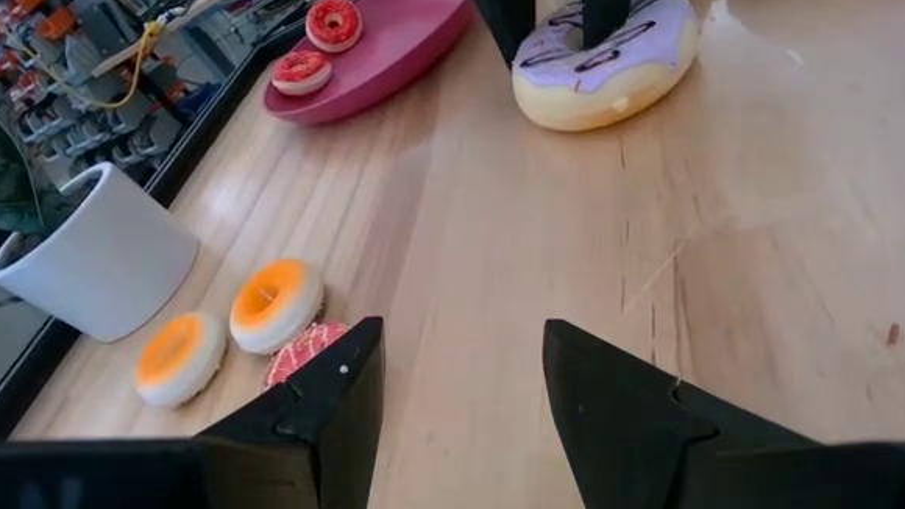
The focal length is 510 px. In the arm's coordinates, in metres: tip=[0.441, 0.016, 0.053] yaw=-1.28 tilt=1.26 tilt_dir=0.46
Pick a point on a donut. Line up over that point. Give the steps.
Donut: at (581, 88)
Spot straight below the gripper: (549, 463)
Error right in the image ≈ 0.051 m
Error up in the image ≈ 0.130 m
Image right, in the arm's axes = (cos(yaw), sin(yaw)) = (cos(-1.28), sin(-1.28)) = (0.287, -0.958)
Image up, in the arm's axes = (-sin(yaw), cos(yaw)) = (0.958, 0.287)
Move = error right × image right + error up × image up = 0.051 × (0.287, -0.958) + 0.130 × (0.958, 0.287) = (0.139, -0.012) m
Target = tip + move = (0.441, 0.016) + (0.139, -0.012) = (0.580, 0.004) m
Distance to move = √(0.139² + (-0.012)²) = 0.140 m
Lined up to begin with (within 0.02 m)? 0.140 ≥ 0.02, so no
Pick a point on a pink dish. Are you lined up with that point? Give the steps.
Pink dish: at (414, 8)
Spot straight below the gripper: (549, 463)
Error right in the image ≈ -0.026 m
Error up in the image ≈ 0.383 m
Image right, in the arm's axes = (cos(yaw), sin(yaw)) = (cos(-1.28), sin(-1.28)) = (0.287, -0.958)
Image up, in the arm's axes = (-sin(yaw), cos(yaw)) = (0.958, 0.287)
Move = error right × image right + error up × image up = -0.026 × (0.287, -0.958) + 0.383 × (0.958, 0.287) = (0.359, 0.135) m
Target = tip + move = (0.441, 0.016) + (0.359, 0.135) = (0.800, 0.151) m
Distance to move = √(0.359² + 0.135²) = 0.384 m
Lined up (within 0.02 m)? 0.384 ≥ 0.02, so no
